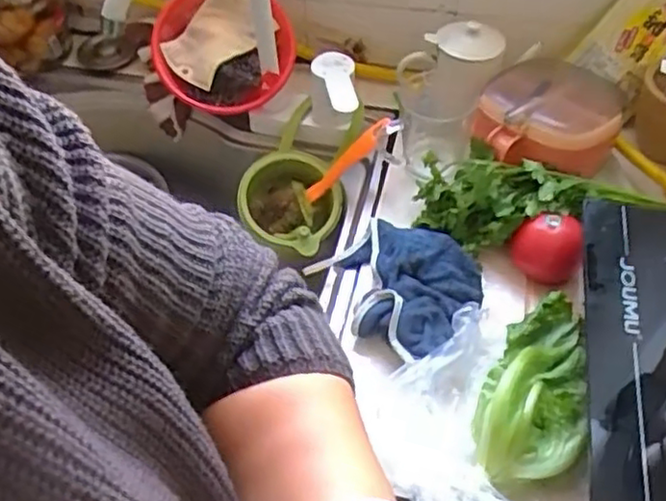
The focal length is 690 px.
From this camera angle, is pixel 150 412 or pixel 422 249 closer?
pixel 150 412

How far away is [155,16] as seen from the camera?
953 millimetres

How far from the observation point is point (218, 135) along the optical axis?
94.0 cm

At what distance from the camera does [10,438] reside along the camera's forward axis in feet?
0.595

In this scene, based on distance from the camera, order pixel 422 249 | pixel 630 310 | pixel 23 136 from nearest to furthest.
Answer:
pixel 23 136 < pixel 630 310 < pixel 422 249

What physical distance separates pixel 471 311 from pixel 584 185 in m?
0.200

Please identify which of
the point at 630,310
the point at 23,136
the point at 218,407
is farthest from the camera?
the point at 630,310

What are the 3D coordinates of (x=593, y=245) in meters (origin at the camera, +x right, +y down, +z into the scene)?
(0.236, -0.005, 0.624)

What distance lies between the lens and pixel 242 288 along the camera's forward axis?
0.328m

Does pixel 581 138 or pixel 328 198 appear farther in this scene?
pixel 328 198

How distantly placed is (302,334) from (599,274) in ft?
1.244

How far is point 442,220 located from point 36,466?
591mm

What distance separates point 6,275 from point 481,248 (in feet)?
1.905

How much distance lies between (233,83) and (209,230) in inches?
23.03

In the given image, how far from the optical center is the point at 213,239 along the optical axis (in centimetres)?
32.1

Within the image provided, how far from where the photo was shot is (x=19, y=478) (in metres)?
0.182

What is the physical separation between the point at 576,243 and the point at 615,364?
123mm

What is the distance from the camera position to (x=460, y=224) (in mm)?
724

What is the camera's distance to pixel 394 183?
80.6cm

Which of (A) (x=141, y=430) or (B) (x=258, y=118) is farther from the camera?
(B) (x=258, y=118)

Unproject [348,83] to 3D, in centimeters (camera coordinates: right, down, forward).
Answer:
(1.9, -19.7, 81.1)

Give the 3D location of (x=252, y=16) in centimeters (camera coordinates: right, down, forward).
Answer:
(-10.1, -29.2, 86.2)

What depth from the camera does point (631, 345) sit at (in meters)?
0.575
